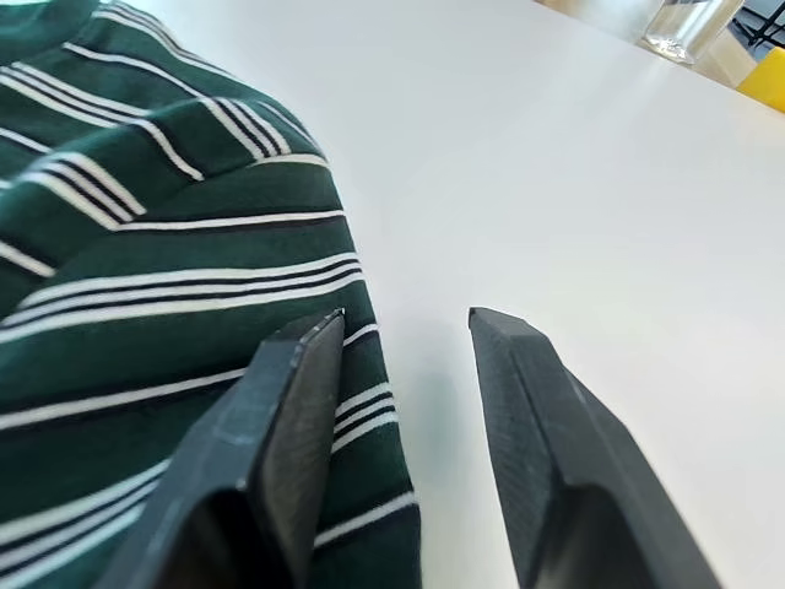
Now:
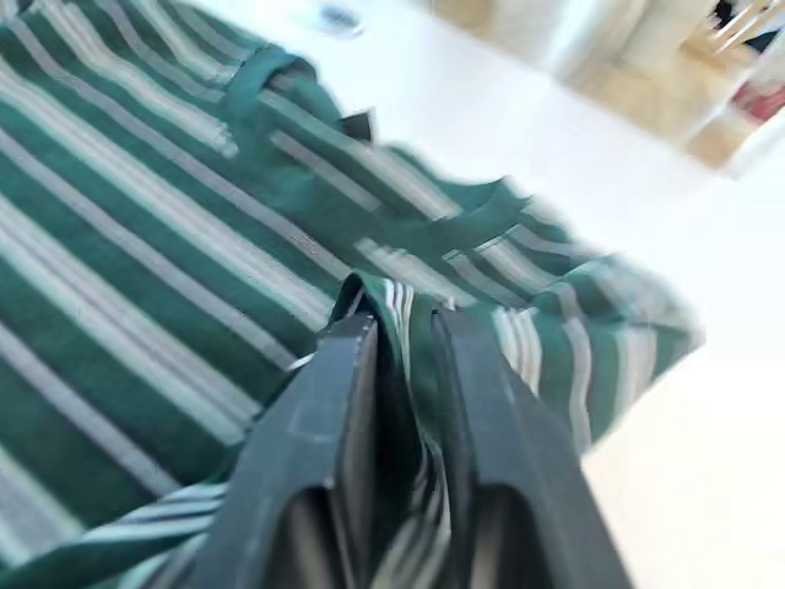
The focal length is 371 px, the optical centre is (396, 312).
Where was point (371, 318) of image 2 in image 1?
on the gripper
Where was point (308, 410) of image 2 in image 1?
on the gripper
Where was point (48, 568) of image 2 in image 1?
out of view
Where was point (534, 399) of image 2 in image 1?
on the gripper
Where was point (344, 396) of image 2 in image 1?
on the gripper
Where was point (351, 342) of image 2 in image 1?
on the gripper
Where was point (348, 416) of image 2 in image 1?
on the gripper
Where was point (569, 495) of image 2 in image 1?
on the gripper
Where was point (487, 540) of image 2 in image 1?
on the gripper
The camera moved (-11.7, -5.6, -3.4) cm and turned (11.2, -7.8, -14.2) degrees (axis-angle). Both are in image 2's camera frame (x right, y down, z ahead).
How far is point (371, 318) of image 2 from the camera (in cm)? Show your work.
Same point in image 1: it moves with the camera, so can't triangulate
Depth ≈ 9.5 cm
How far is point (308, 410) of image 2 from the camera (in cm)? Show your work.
Same point in image 1: it moves with the camera, so can't triangulate
Depth ≈ 6.4 cm
